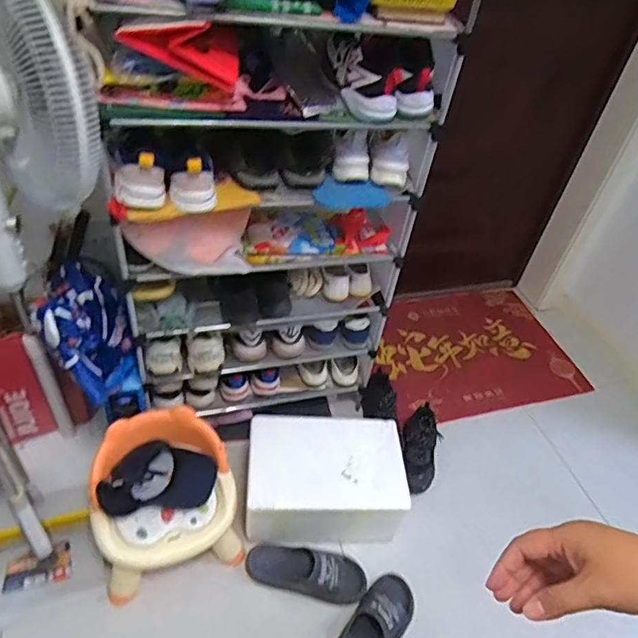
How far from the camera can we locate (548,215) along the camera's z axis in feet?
6.923

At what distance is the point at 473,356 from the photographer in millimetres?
1947

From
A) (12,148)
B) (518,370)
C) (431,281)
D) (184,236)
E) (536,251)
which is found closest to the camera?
(12,148)

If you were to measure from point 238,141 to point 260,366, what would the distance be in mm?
634

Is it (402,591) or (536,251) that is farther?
(536,251)

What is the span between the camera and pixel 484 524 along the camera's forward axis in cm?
140.8

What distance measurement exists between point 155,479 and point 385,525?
1.965ft

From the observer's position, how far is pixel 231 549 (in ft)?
4.314

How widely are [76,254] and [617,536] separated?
4.214 feet

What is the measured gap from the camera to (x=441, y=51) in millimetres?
941

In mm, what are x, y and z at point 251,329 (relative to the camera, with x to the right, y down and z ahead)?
(-167, 25, 1302)

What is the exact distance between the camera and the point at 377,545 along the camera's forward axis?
1.348 metres

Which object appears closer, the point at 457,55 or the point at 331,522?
the point at 457,55

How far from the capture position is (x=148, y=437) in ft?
4.059

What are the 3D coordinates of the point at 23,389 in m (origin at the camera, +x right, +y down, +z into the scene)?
(-0.757, 0.181, 1.349)

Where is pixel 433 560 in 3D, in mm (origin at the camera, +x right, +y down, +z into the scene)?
(295, 624, 1336)

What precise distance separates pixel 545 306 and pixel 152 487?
1.690 meters

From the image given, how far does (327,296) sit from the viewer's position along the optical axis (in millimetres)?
1394

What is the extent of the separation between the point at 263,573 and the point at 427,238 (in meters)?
1.617

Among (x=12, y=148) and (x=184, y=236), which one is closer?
(x=12, y=148)

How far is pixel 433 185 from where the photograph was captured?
7.604ft

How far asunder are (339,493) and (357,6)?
1.043m

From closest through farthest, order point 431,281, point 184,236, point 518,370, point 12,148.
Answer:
point 12,148
point 184,236
point 518,370
point 431,281
